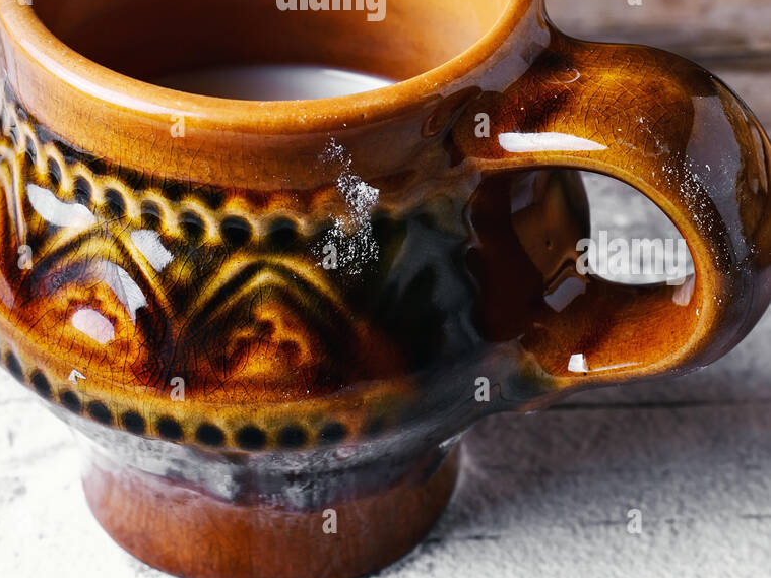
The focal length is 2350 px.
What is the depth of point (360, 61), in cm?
44.8
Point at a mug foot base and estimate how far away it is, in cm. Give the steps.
Position in the image: (264, 530)
Opposite edges: (101, 525), (426, 533)
Size in the image = √((426 - 101)² + (533 - 525)²) = 325 px
True size ≈ 5.6 cm
Depth = focal length × true size / size in the image = 2350 × 5.6 / 325 = 40.5 cm
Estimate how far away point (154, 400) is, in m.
0.376
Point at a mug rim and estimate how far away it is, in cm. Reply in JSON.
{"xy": [253, 110], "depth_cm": 36.2}
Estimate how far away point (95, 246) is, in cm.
37.9
